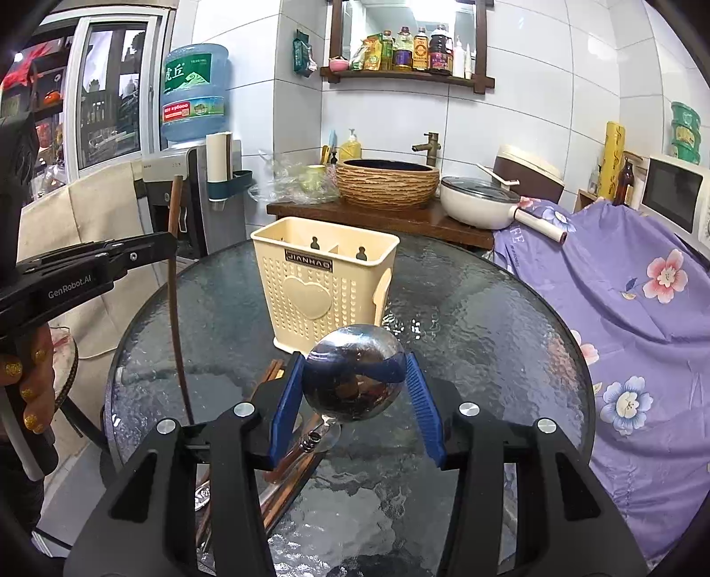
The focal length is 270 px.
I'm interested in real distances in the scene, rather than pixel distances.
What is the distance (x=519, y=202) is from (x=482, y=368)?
67.3cm

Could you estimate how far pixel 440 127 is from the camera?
1.010m

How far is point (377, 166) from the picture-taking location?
3.566ft

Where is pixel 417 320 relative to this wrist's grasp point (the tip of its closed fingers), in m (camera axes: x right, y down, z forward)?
(0.095, 0.016, 0.281)

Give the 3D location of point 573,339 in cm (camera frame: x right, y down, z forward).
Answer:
(38.5, 9.3, 35.9)

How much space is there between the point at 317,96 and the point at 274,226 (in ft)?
3.635

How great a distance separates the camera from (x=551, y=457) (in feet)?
0.159

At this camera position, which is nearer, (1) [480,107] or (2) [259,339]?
(2) [259,339]

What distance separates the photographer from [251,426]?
70 mm

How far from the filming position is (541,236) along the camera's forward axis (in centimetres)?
66.4

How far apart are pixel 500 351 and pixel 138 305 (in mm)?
1280

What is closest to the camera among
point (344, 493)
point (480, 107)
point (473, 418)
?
point (473, 418)

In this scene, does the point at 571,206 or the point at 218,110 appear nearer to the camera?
the point at 218,110

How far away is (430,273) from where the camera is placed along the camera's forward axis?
0.539 m

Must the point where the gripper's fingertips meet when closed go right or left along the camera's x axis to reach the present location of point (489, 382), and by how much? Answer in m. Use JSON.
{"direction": "right", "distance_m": 0.170}

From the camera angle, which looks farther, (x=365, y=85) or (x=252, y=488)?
(x=365, y=85)

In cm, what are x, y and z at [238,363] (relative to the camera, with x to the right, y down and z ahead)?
(-14.9, 9.8, 31.8)

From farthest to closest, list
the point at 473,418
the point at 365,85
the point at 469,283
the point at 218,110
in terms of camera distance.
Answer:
the point at 365,85, the point at 218,110, the point at 469,283, the point at 473,418

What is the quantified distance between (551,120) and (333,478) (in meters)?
1.406

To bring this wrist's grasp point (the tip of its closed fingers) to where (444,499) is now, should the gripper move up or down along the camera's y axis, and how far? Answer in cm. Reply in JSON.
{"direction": "down", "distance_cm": 15.7}

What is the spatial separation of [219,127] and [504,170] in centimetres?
108.4

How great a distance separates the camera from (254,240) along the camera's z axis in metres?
0.268

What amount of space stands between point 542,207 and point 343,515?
2.997 ft

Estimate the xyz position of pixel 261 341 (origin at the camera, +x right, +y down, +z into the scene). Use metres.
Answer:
(-0.128, 0.076, 0.355)

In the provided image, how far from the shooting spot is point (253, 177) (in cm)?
96.4

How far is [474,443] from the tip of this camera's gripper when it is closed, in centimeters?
7.6

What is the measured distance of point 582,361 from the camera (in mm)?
315
